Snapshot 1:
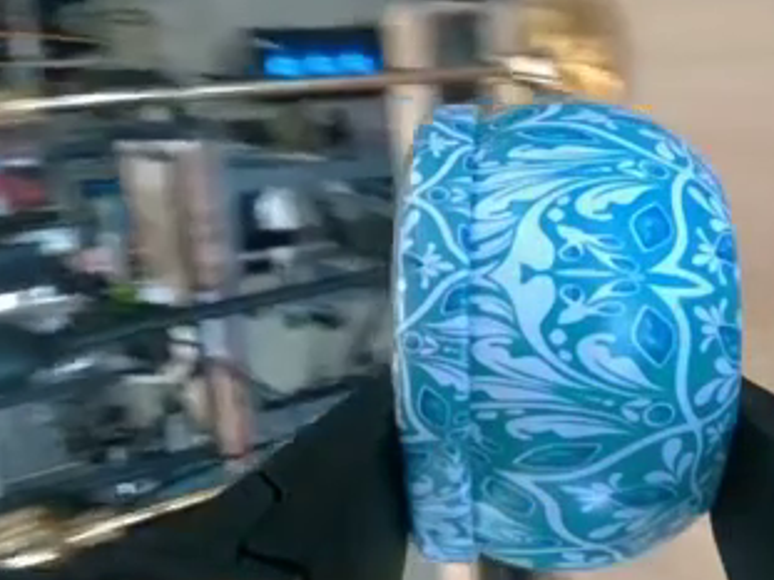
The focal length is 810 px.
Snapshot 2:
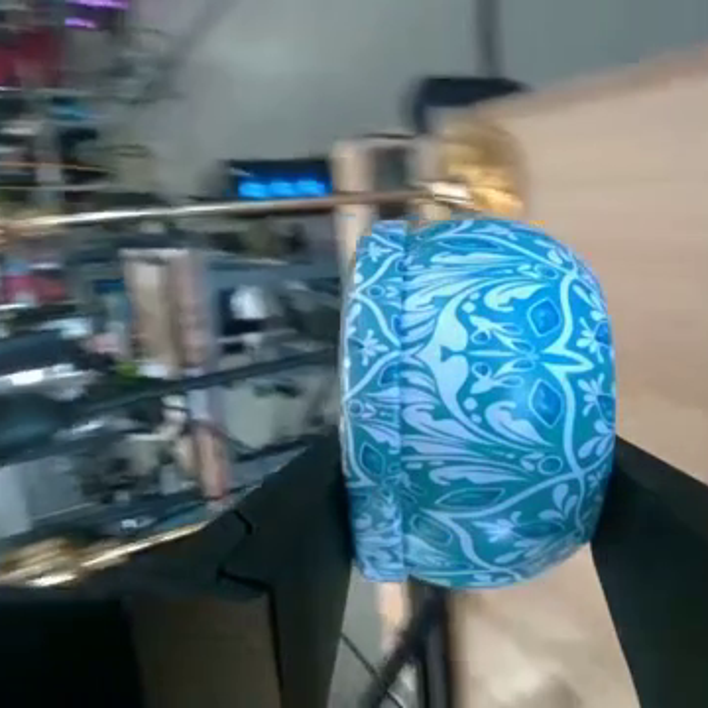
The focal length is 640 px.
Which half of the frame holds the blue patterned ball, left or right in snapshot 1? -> right
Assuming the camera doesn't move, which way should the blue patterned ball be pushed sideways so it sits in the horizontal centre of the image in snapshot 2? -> left
